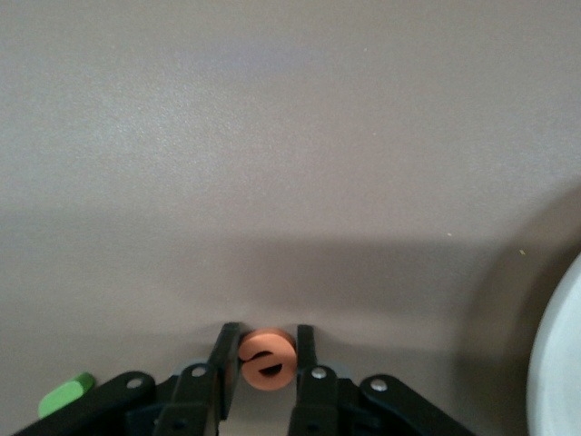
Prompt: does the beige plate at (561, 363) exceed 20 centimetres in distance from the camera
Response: no

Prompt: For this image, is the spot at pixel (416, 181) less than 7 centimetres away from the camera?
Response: no

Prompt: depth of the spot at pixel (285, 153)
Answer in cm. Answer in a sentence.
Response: Measured from the camera, the spot at pixel (285, 153) is 16 centimetres away.

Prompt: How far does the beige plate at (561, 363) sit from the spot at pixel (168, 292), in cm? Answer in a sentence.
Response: Measured point to point, the spot at pixel (168, 292) and the beige plate at (561, 363) are 17 centimetres apart.

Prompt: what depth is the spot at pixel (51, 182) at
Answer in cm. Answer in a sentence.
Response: The camera is separated from the spot at pixel (51, 182) by 16 centimetres.

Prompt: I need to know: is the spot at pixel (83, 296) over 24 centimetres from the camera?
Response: no

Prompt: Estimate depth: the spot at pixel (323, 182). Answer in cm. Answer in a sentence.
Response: Along the camera's viewing axis, the spot at pixel (323, 182) is 16 centimetres out.

